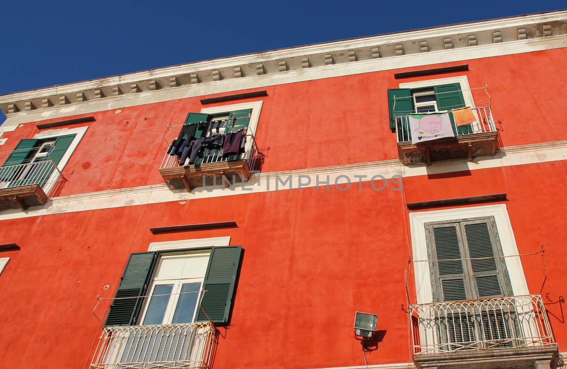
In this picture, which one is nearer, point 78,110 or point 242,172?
point 242,172

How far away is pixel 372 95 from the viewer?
13.0 m

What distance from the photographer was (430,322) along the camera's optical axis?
26.5 feet

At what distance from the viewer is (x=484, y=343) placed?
25.1ft

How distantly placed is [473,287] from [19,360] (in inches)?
302

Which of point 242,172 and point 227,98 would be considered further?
point 227,98

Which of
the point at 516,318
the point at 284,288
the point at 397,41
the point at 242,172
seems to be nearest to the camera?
the point at 516,318

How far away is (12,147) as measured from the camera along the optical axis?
48.5 ft

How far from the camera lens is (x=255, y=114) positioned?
44.3 ft

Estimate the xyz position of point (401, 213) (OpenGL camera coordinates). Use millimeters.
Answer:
(2158, -522, -10017)

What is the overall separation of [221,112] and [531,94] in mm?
7275

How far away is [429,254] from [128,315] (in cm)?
526

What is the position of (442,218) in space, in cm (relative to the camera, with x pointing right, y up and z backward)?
(282, -61, -969)

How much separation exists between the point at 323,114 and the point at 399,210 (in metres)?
3.74

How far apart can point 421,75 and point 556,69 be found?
3.02m

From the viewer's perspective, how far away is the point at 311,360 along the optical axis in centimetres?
836

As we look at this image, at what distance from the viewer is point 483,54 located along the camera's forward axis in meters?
13.2

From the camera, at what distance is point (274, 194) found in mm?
11209

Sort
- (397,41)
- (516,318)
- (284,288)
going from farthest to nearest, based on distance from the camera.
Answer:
(397,41) → (284,288) → (516,318)

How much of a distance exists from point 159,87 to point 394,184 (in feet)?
25.3

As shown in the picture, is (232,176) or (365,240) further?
(232,176)

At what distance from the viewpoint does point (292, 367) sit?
834cm

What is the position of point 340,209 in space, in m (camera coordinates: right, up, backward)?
(1.09, -0.48, -10.43)
